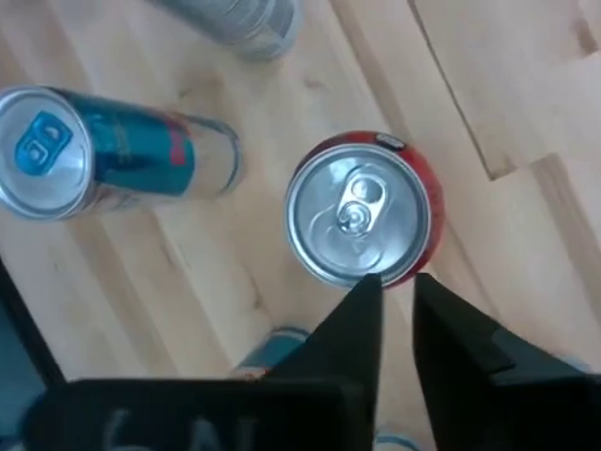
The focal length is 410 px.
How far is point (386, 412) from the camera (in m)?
0.29
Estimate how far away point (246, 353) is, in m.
0.30
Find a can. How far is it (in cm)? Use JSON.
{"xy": [78, 153], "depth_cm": 15.3}
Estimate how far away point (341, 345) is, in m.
0.07
